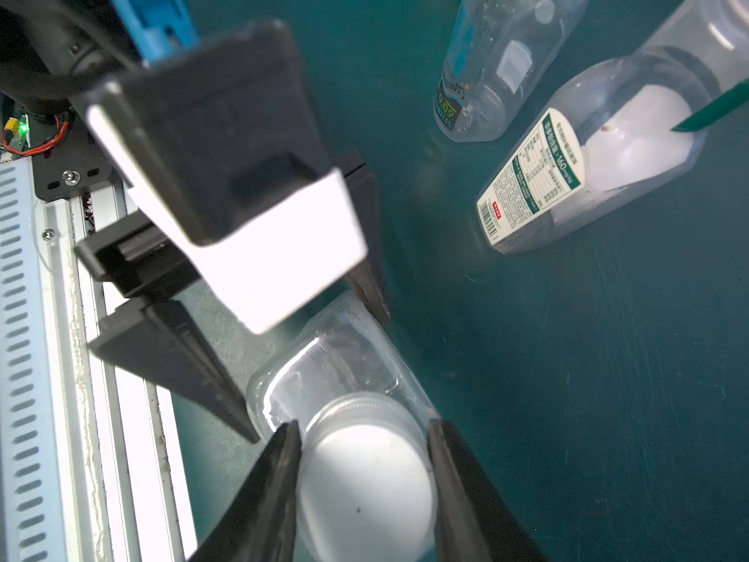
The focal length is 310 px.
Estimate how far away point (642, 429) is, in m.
0.243
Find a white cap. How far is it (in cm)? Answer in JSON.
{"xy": [367, 496], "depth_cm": 8.1}
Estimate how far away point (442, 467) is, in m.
0.079
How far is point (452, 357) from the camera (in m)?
0.254
